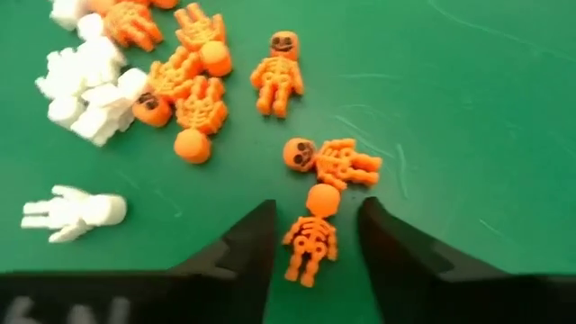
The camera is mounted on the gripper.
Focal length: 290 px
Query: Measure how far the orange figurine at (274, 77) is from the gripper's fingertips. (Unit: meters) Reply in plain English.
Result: The orange figurine at (274, 77) is located 0.054 m from the end effector's fingertips.
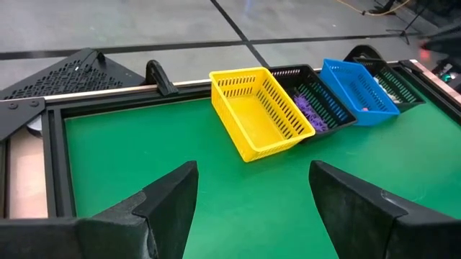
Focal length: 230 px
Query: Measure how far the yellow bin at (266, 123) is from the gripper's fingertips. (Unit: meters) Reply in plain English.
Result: The yellow bin at (266, 123) is located 0.287 m from the end effector's fingertips.
